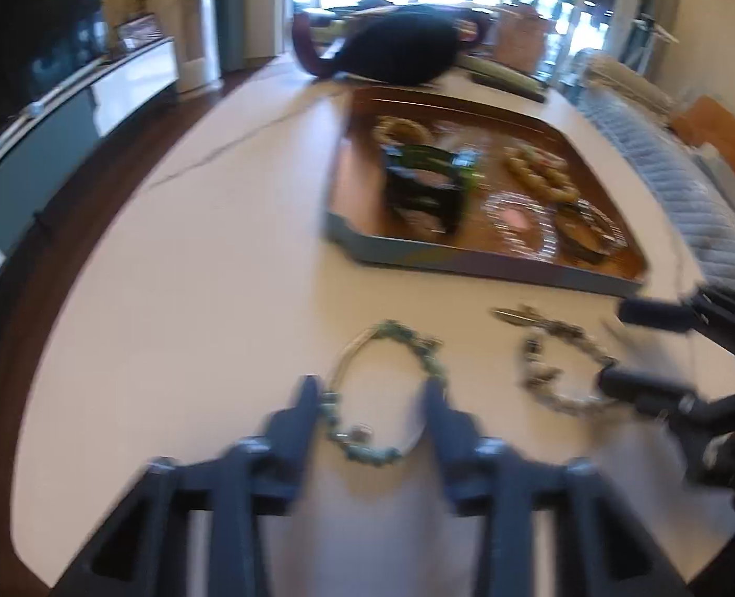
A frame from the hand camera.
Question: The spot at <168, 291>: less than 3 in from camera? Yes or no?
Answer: no

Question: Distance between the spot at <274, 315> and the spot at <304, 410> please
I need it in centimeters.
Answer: 6.6 cm

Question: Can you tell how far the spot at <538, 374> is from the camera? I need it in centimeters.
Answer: 14.3 cm

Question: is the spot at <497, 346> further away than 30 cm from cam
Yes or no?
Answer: no

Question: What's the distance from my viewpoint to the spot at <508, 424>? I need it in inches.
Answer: 5.0 in

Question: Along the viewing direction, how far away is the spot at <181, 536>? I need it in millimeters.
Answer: 51 mm

